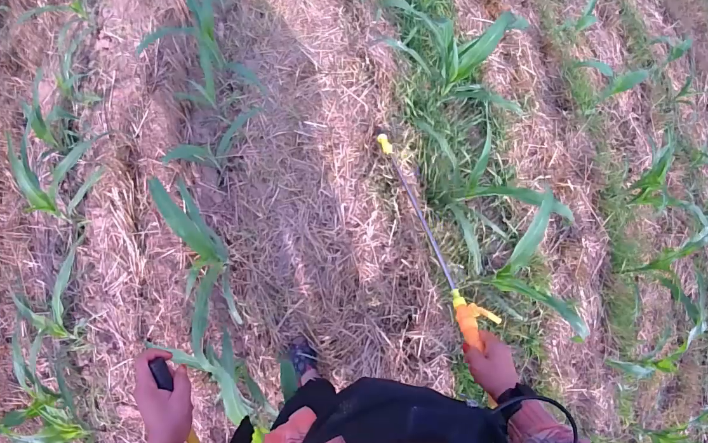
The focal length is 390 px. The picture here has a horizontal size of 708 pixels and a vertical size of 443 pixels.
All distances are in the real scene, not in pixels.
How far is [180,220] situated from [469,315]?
0.635m

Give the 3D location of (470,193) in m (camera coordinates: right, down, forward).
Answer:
(0.326, -0.085, 1.068)

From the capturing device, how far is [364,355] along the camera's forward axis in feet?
3.648

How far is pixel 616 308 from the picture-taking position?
1.263 meters

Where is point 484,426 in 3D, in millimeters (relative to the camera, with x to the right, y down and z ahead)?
(131, 196, 330)

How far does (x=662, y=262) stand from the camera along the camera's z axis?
105.3cm

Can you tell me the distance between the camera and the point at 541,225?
0.856m

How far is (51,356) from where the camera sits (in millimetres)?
1005

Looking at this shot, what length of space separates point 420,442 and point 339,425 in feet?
0.292

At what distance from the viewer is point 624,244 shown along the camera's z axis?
1.312 metres

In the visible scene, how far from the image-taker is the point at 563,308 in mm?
848

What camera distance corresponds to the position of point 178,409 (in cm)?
35.8

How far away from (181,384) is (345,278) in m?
0.799

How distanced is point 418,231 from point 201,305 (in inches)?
26.04

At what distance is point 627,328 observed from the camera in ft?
3.994

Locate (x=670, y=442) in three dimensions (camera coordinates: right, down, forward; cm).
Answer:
(120.0, 74.8, 91.1)

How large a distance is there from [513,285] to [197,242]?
80.2 centimetres
